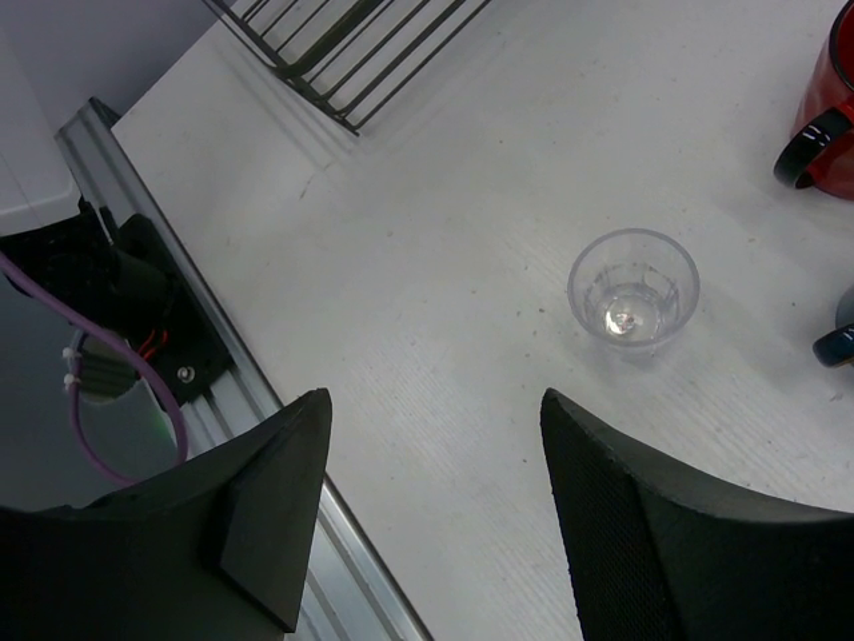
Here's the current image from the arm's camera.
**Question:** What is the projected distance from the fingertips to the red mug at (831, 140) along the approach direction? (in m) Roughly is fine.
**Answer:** 0.14 m

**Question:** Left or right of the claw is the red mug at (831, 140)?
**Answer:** right

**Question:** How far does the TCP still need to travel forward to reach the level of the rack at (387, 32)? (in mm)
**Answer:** 417 mm

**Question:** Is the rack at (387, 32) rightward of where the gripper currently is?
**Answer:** no

